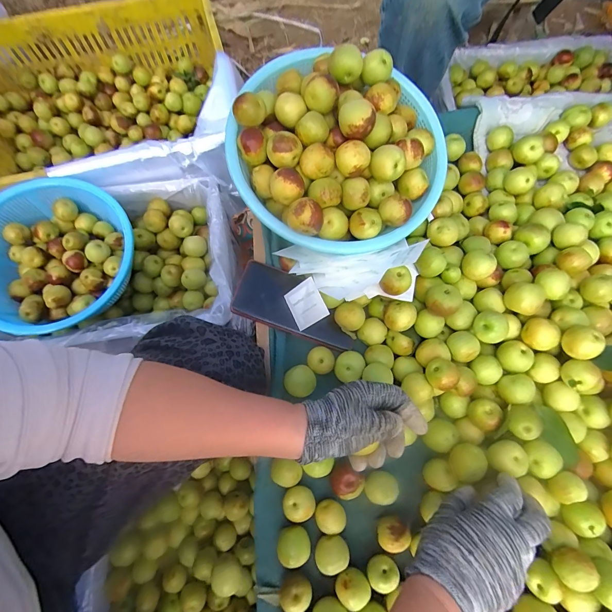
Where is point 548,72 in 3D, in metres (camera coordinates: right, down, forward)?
(0.537, -0.515, 0.773)

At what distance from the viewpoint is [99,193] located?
60.0 cm

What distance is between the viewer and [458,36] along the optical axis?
1.818ft

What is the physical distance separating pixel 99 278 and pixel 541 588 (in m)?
0.708

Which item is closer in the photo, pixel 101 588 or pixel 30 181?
pixel 101 588

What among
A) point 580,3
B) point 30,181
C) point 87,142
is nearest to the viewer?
point 30,181

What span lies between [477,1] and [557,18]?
898 mm

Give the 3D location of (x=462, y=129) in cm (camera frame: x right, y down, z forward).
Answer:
(24.3, -27.3, 54.1)

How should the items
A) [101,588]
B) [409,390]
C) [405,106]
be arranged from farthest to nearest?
[101,588], [405,106], [409,390]

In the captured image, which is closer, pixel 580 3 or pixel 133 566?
pixel 133 566

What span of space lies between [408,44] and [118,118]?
0.607 meters

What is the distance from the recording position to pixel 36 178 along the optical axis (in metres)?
0.586

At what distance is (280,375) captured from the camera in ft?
1.402

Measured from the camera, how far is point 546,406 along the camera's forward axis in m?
0.400

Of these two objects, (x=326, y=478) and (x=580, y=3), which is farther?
(x=580, y=3)

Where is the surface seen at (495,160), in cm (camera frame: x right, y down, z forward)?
(27.9, -21.4, 51.4)

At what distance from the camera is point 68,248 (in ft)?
1.947

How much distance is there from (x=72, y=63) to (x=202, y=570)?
3.282 feet

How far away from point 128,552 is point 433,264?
59.3cm

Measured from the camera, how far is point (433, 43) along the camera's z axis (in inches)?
21.63

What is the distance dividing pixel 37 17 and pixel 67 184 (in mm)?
354

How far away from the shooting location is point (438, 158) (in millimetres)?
439

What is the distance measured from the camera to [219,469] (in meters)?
0.581
